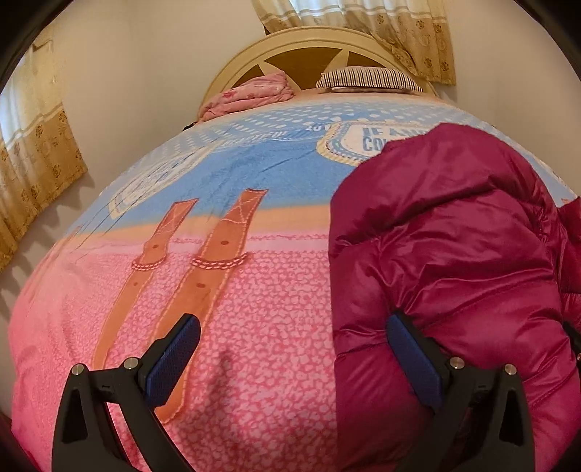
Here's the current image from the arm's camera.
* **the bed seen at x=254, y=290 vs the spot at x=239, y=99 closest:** The bed seen at x=254, y=290.
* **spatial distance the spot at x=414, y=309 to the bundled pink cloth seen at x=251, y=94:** 136.0 cm.
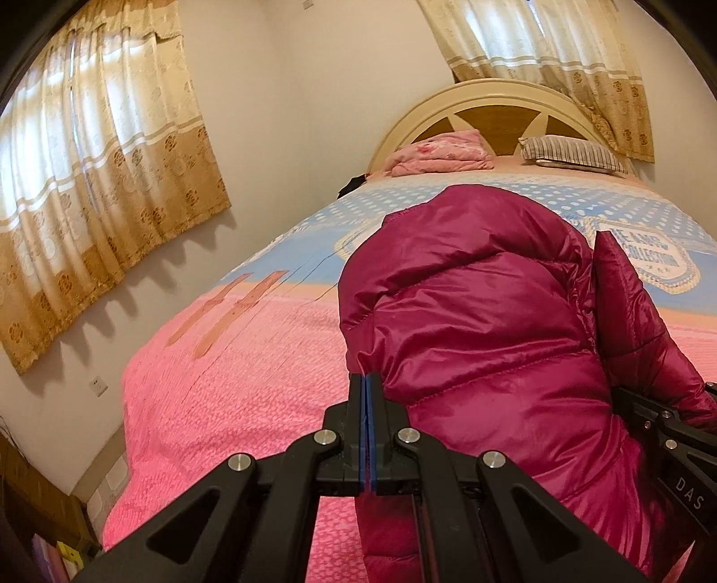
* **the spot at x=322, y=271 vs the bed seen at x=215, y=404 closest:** The bed seen at x=215, y=404.
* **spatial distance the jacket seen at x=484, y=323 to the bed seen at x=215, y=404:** 32.9 cm.
